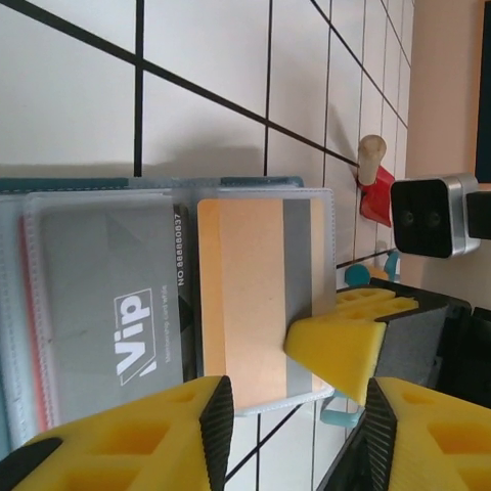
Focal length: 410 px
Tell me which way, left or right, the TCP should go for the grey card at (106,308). Left, as far as I can tell.
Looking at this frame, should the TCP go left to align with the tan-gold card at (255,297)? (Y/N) Y
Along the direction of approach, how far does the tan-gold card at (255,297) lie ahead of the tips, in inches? 3 in forward.
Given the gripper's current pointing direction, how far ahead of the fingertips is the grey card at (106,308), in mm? Roughly 35 mm ahead of the tips.
